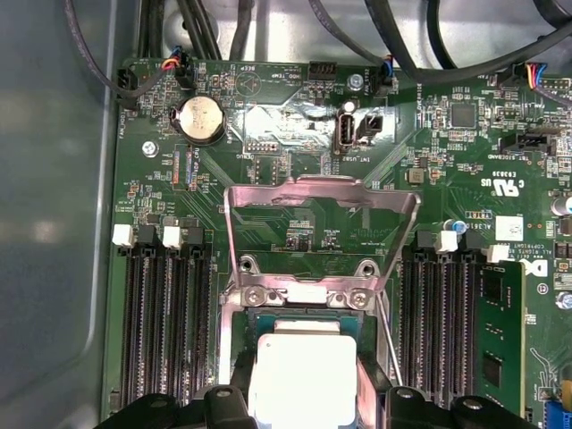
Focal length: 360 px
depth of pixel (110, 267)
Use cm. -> ~15.9 centimetres
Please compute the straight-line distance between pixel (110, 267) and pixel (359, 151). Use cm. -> ~12.6 centimetres
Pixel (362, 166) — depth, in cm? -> ~16.6 centimetres
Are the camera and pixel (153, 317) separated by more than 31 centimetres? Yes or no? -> no
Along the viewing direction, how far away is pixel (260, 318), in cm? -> ~15.6 centimetres
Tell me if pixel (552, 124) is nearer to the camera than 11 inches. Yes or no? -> yes
